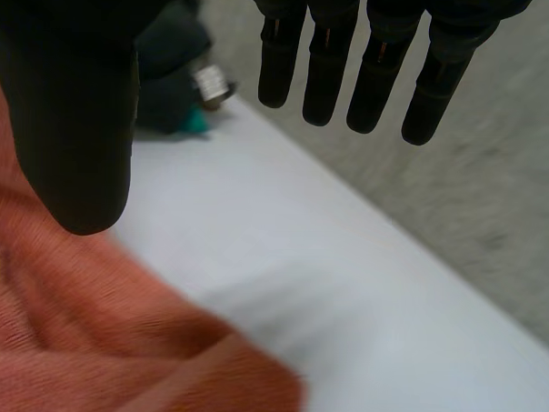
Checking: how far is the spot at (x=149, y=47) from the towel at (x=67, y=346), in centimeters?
33.0 cm

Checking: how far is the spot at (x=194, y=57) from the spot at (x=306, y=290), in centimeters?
31.0 cm

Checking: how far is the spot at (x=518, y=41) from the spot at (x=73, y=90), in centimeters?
55.7 cm

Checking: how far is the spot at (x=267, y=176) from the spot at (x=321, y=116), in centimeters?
34.4 cm

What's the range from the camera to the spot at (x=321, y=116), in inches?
6.7 in

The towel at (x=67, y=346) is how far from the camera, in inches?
7.6 in

